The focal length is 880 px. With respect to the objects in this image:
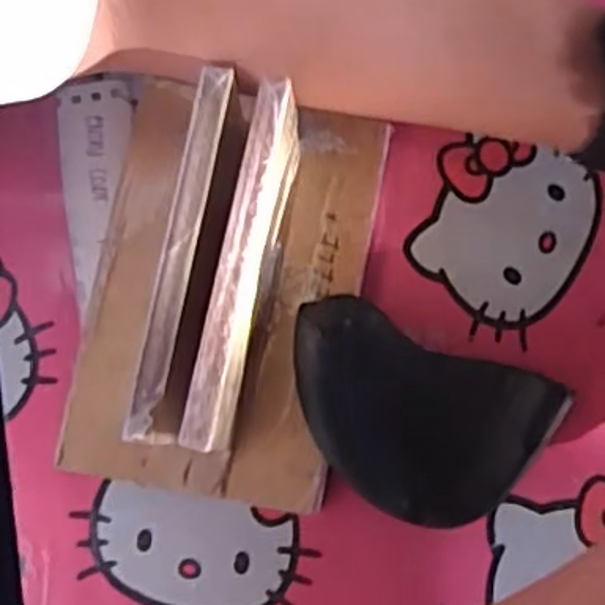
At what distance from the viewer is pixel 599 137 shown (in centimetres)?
31.6

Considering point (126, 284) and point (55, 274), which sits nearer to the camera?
point (126, 284)

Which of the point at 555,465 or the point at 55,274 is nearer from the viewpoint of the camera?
the point at 555,465

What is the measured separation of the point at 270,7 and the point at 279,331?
0.124m

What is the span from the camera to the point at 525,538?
1.139 ft

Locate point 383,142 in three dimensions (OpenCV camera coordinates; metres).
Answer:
(0.034, -0.066, 0.362)

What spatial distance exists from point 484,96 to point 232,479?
6.74 inches

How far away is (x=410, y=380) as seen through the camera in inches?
13.14

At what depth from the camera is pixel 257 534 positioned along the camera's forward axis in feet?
1.147

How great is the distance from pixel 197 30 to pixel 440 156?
12.1 cm

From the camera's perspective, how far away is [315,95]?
319 millimetres

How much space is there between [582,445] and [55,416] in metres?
0.211

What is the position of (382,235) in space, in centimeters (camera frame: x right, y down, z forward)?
(3.3, -2.8, 36.1)

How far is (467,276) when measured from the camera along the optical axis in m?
0.362

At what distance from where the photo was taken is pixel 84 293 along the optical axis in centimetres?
36.2

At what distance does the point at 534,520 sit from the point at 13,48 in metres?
0.257

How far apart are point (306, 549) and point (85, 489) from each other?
91 millimetres

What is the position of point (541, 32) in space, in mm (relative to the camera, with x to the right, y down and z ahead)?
(83, -94, 302)

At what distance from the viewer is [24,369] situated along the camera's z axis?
1.186 feet

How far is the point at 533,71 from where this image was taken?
303mm
